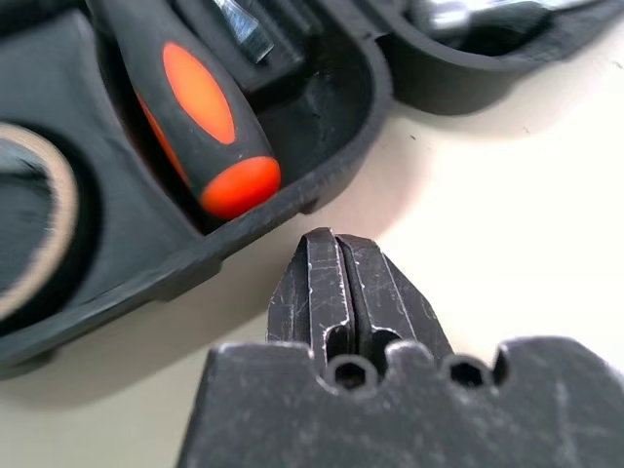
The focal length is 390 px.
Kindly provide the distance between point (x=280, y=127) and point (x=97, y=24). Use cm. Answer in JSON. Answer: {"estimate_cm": 5.8}
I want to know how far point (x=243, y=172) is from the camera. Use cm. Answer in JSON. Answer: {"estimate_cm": 9.0}
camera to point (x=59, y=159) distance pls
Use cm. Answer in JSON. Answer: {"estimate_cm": 9.2}
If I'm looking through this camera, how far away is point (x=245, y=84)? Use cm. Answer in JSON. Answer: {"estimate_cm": 11.0}
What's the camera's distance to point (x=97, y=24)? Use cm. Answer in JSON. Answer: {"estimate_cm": 10.7}
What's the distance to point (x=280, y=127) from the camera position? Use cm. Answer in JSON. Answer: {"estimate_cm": 11.8}
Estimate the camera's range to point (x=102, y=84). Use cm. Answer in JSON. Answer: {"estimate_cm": 10.1}
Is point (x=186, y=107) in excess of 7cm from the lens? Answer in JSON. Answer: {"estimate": true}
